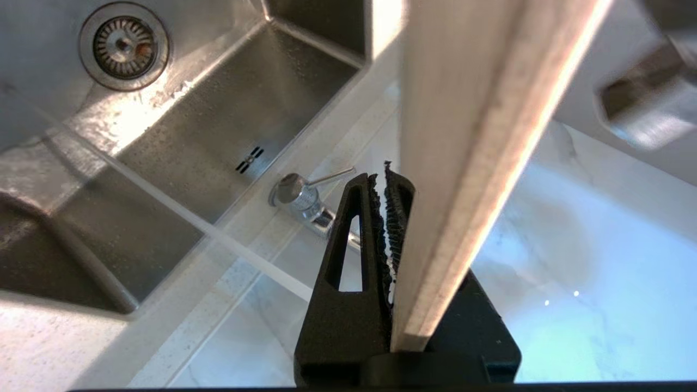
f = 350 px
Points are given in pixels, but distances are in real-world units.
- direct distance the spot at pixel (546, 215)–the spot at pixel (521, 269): 110 mm.
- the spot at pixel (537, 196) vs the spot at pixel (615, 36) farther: The spot at pixel (537, 196).
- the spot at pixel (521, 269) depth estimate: 535 mm.
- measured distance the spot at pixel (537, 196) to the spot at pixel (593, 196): 95 mm.
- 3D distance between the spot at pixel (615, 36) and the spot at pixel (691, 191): 311 mm.
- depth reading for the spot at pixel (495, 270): 535 mm.
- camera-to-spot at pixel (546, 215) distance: 573 mm.
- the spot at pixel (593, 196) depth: 585 mm.
